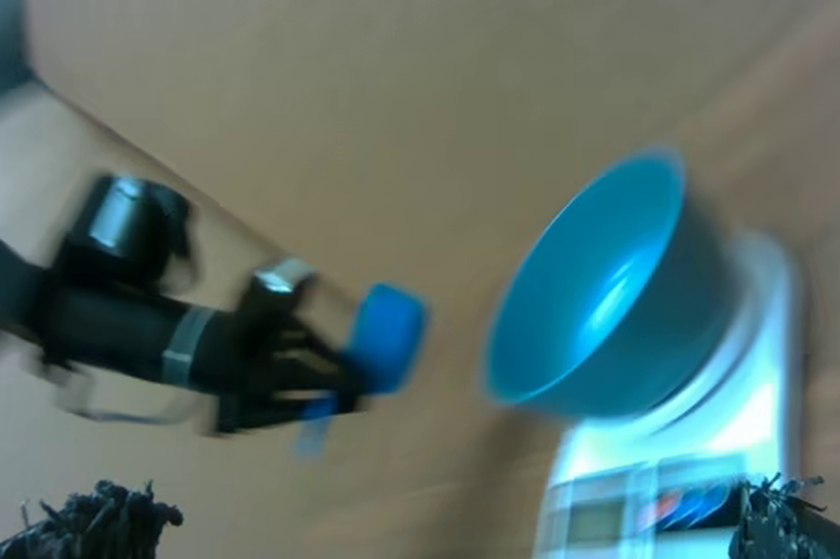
lateral move to align with the big blue bowl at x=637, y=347 (centimeters; positive means right) = +8.8
lateral move to align with the white scale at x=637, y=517 (centimeters; count right as positive) = +9.4
TCP to the white scale along tool axis (centimeters) = 16.0
forward reach from the fingertips to the big blue bowl (centimeters) = 17.9
